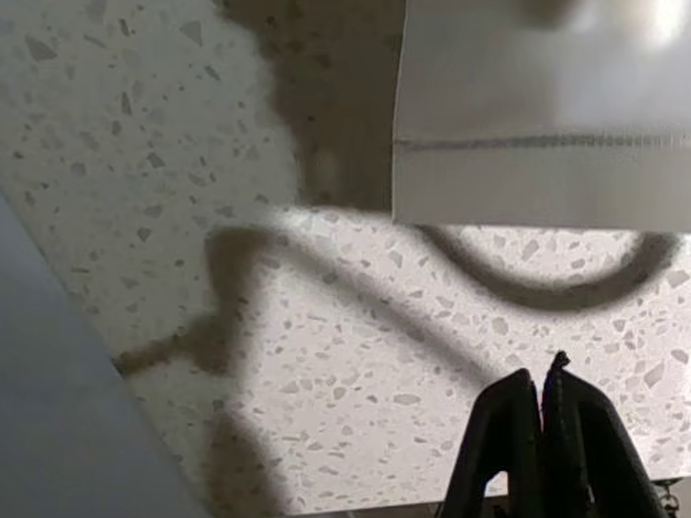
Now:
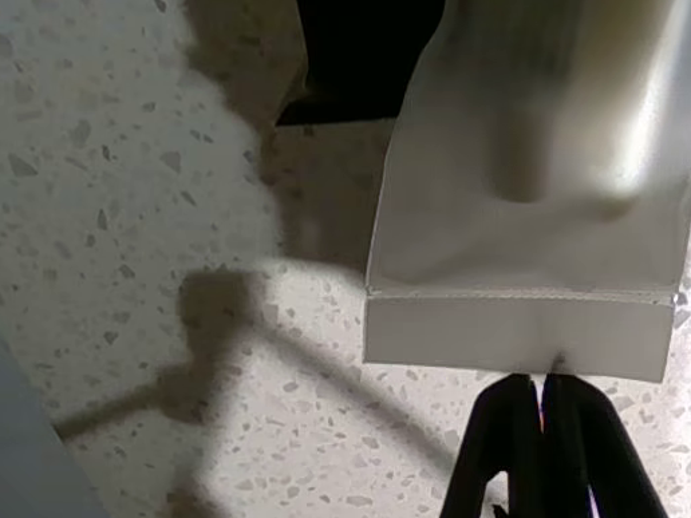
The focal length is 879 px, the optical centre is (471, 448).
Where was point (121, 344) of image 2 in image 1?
[155, 241]
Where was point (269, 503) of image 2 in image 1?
[316, 407]
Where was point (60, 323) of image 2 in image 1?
[93, 221]
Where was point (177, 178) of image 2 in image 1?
[199, 51]
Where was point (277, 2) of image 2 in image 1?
out of view
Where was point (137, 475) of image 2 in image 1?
[181, 383]
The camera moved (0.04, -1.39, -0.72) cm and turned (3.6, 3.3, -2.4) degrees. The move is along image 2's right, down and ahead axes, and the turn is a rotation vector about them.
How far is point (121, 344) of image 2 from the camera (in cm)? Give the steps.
Same point in image 1: (155, 241)
Lens distortion: small
With the camera's turn undone = (155, 241) rotated by (-3.6, -3.3, 2.4) degrees = (109, 280)
Parallax in y = 280 - 344 = -64 px
Pixels from centre = 280 - 448 = -168 px
Depth = (focal length * move down - pixels from centre * move ahead) / parallax = (879 * (-1.39) - (-168) * (-0.72)) / (-64) = (-1221.81 - 120.96) / (-64) = -1342.77 / (-64) = 21.0 cm
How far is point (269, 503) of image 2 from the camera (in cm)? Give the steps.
Same point in image 1: (316, 407)
Lens distortion: small
With the camera's turn undone = (316, 407) rotated by (-3.6, -3.3, 2.4) degrees = (264, 455)
Parallax in y = 455 - 503 = -48 px
Pixels from centre = 455 - 448 = 7 px
Depth = (focal length * move down - pixels from centre * move ahead) / parallax = (879 * (-1.39) - 7 * (-0.72)) / (-48) = (-1221.81 - (-5.04)) / (-48) = -1216.77 / (-48) = 25.3 cm
